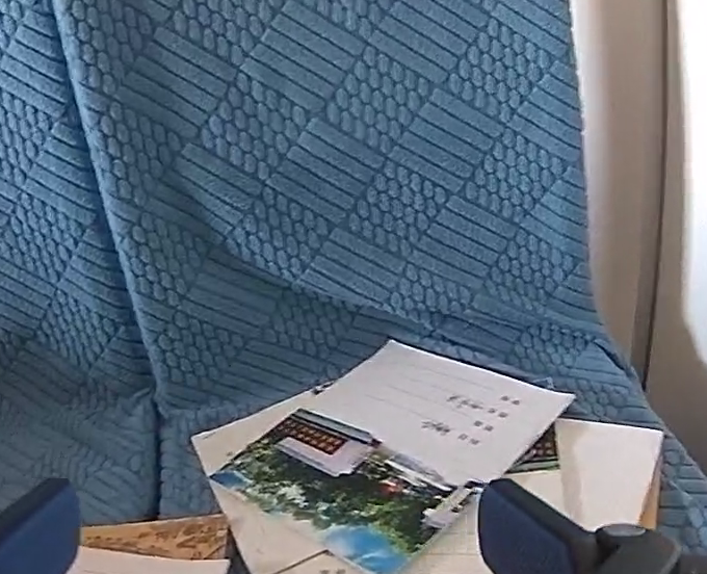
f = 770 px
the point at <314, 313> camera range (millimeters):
575
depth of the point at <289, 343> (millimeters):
580
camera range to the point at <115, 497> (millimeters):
511
